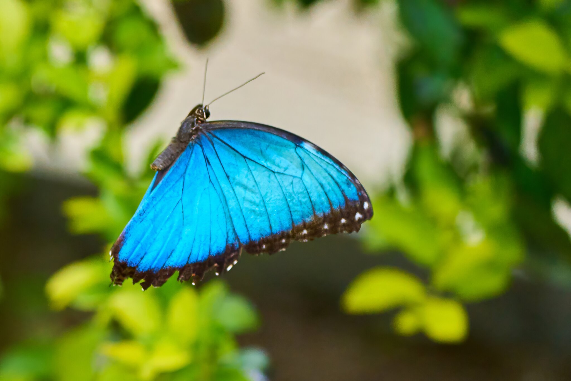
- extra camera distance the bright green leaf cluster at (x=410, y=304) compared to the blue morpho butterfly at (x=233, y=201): 113 millimeters.
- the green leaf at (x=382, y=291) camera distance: 339 millimeters.
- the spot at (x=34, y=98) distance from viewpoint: 364 millimeters.
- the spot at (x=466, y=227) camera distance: 372 millimeters.
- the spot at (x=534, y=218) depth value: 334 millimeters.
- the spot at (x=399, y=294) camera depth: 338 millimeters.
